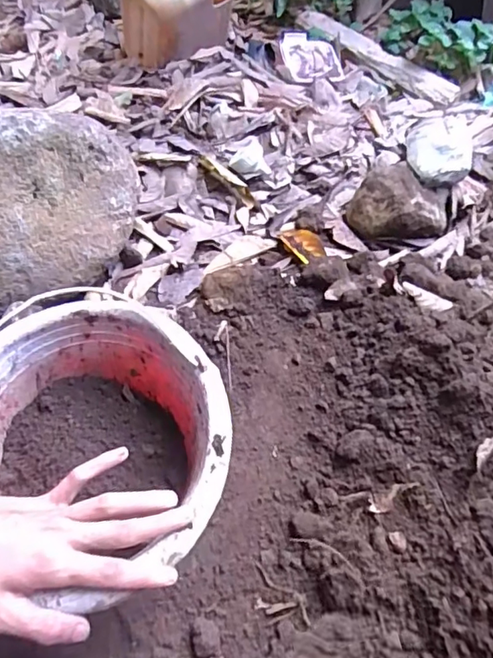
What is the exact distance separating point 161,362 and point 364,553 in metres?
0.258

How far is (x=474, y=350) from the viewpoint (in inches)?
23.57

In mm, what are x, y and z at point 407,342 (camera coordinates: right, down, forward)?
(185, 9, 631)

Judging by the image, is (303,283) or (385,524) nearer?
(385,524)

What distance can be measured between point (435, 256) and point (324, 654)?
0.505 meters

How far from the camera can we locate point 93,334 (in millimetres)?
538

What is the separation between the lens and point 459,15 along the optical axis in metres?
0.976

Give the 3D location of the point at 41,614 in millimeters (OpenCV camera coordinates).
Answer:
(-141, 190, 391)

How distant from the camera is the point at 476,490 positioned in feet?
1.723

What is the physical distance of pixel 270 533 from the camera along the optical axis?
58.0 centimetres

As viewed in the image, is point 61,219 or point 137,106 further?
point 137,106

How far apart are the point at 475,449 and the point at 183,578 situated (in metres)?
0.307

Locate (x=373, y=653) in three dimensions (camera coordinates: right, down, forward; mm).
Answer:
(104, 262, 494)

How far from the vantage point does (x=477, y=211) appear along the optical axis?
813 millimetres

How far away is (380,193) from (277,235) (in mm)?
161

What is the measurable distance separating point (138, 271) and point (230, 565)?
1.278 ft

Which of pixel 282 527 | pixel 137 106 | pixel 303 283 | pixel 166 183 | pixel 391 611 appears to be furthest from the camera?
pixel 137 106

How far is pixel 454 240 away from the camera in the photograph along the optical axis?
77.4cm

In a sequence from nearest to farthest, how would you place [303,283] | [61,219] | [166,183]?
1. [61,219]
2. [303,283]
3. [166,183]

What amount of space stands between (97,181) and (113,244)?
3.36 inches

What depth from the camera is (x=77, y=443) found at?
524 millimetres

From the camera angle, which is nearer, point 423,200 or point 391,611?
point 391,611

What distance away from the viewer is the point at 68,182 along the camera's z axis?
25.34 inches
